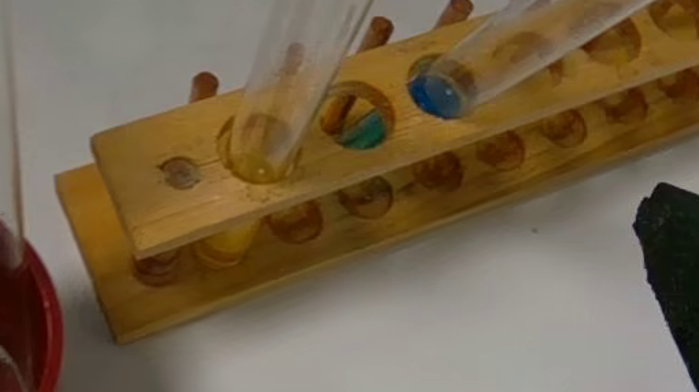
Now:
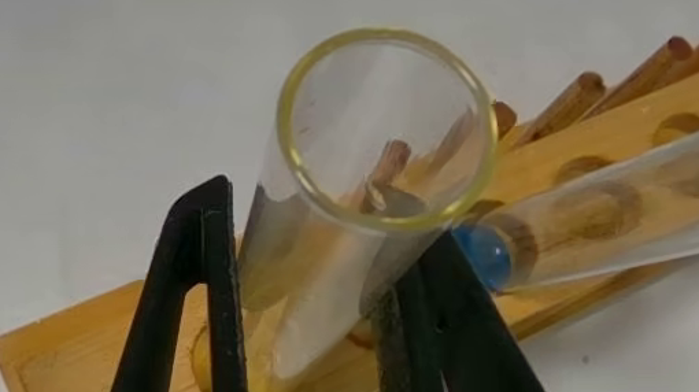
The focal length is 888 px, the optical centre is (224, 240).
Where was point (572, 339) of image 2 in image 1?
[525, 213]
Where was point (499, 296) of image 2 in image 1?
[449, 121]
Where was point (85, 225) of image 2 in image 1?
[132, 101]
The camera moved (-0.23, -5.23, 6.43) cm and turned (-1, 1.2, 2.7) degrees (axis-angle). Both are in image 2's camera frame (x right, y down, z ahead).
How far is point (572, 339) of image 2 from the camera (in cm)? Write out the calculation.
Same point in image 1: (525, 213)
Lens distortion: small
With the camera's turn undone = (525, 213) rotated by (1, -1.2, -2.7) degrees = (503, 184)
Shift in y = 184 - 339 = -155 px
Pixels from centre = 184 - 240 = -56 px
Depth = (focal length · move down - pixels from centre · move ahead) / shift = (888 · (-5.23) - (-56) · 6.43) / (-155) = (-4644.24 - (-360.08)) / (-155) = -4284.16 / (-155) = 27.6 cm
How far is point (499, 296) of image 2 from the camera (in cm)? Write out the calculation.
Same point in image 1: (449, 121)
Lens distortion: small
With the camera's turn undone = (449, 121) rotated by (1, -1.2, -2.7) degrees = (424, 96)
Shift in y = 96 - 296 = -200 px
Pixels from centre = 96 - 240 = -144 px
Depth = (focal length · move down - pixels from centre · move ahead) / shift = (888 · (-5.23) - (-144) · 6.43) / (-200) = (-4644.24 - (-925.92)) / (-200) = -3718.32 / (-200) = 18.6 cm
